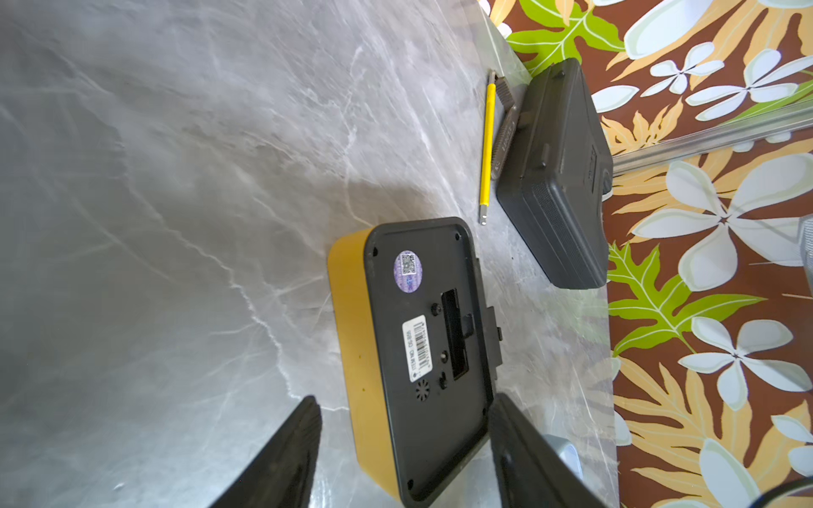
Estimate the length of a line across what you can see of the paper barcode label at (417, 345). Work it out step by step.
Real size ≈ 3.2 cm
Edge pixels: (413, 318), (422, 376)
Apparent size = √((422 - 413)² + (376 - 318)²) = 59 px
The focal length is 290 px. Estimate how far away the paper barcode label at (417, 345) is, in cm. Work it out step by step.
Distance = focal length · real size / apparent size = 290 · 3.2 / 59 = 15.7 cm
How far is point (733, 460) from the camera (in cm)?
47.5
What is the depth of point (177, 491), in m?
0.118
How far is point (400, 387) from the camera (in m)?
0.156
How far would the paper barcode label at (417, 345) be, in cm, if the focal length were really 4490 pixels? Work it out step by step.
Distance = focal length · real size / apparent size = 4490 · 3.2 / 59 = 243.5 cm
